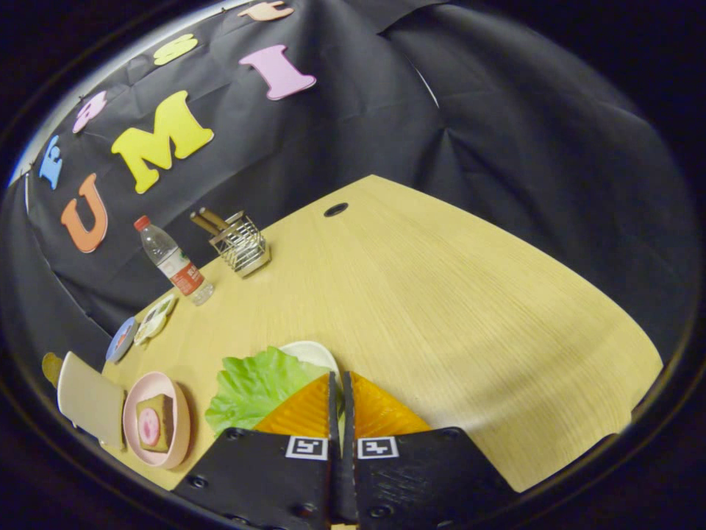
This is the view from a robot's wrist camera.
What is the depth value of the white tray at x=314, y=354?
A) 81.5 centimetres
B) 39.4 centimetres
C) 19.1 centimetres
C
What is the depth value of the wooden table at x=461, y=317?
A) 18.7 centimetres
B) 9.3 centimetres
A
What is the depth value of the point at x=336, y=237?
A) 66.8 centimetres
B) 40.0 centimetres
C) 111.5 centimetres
B
